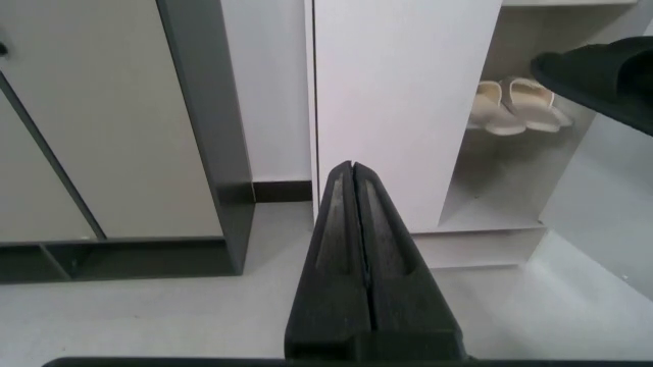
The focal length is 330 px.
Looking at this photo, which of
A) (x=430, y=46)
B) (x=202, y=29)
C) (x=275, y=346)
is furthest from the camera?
(x=275, y=346)

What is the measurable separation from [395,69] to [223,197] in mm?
395

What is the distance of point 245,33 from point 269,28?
53mm

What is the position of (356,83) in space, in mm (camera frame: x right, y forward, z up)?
(49, 499, 152)

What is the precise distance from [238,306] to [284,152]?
1.295 feet

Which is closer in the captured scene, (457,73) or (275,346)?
(457,73)

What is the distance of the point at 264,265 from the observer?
0.815 m

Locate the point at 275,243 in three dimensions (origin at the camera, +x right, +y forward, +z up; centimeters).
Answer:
(-12.0, 85.9, -14.4)

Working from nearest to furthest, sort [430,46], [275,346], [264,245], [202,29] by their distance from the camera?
[430,46] → [202,29] → [275,346] → [264,245]

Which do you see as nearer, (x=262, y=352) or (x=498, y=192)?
(x=262, y=352)

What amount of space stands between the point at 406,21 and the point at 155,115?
1.272 ft

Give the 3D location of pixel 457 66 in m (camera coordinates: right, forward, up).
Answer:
(0.193, 0.488, 0.172)

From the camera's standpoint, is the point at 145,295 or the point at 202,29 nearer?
the point at 202,29

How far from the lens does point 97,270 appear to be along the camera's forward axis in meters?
0.774

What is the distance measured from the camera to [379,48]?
46.8 cm

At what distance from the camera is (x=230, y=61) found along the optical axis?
731mm

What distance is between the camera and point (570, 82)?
1.202 feet

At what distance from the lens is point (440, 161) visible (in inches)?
23.33

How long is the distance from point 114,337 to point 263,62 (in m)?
0.655

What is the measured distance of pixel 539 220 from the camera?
708 millimetres

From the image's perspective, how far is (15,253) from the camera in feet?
2.556

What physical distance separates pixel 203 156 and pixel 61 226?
13.91 inches

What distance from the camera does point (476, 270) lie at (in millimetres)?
791
